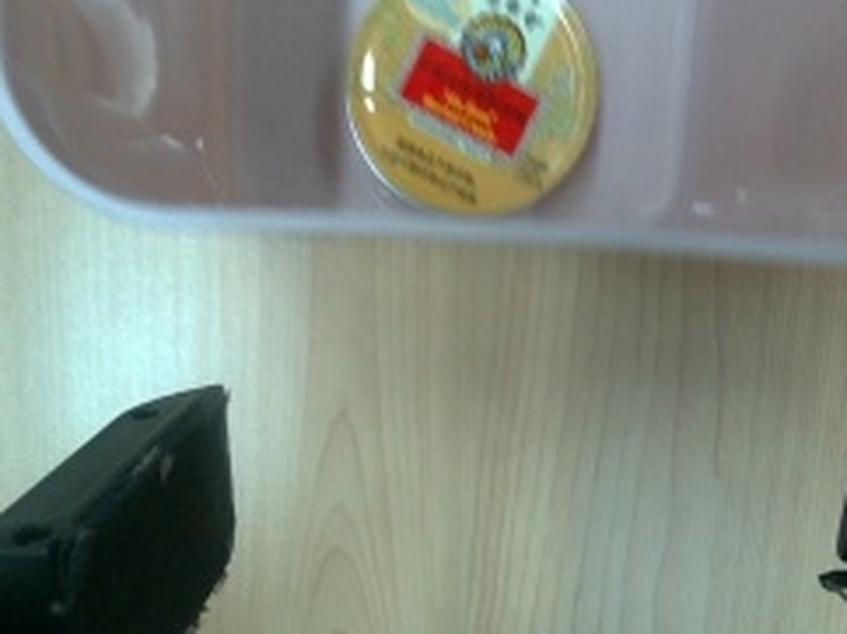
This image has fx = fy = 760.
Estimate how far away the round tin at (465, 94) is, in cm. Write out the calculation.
Real size ≈ 7.3 cm
Endpoints: (348, 94), (596, 94)
Size in the image = 596 − 348 = 248 px
Depth = focal length × real size ÷ size in the image = 760 × 7.3 ÷ 248 = 22.4 cm
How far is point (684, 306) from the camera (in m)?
0.250
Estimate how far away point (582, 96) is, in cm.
22.4
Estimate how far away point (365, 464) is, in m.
0.250
